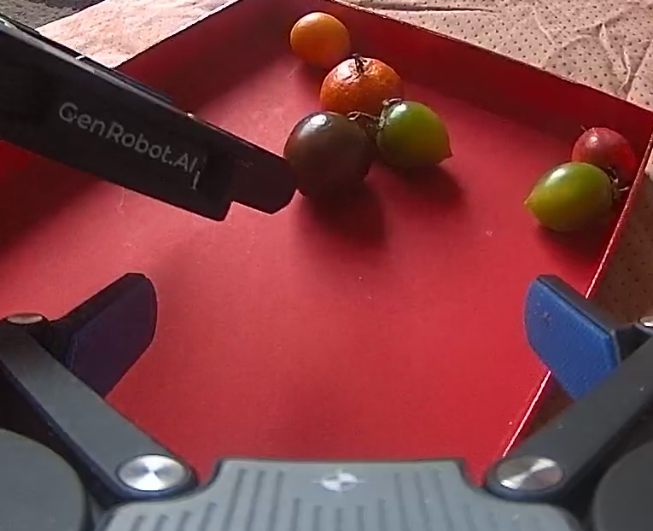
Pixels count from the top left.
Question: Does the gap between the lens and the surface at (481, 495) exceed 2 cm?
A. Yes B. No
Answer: A

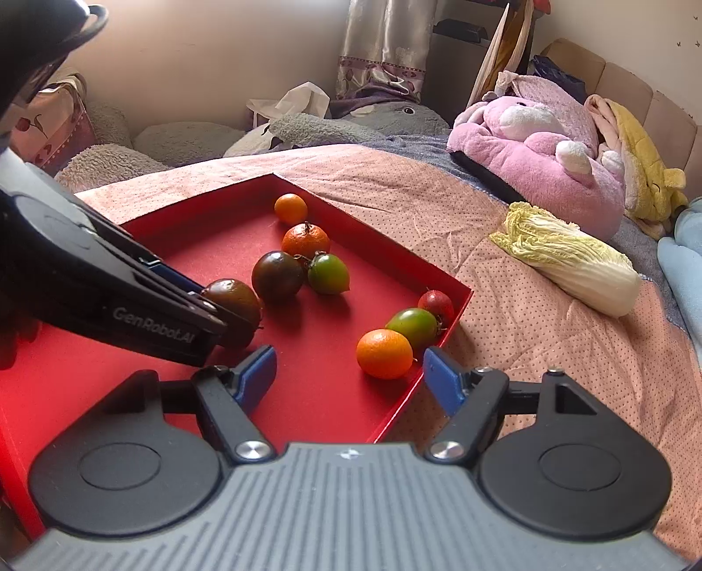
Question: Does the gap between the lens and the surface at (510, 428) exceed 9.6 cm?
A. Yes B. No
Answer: A

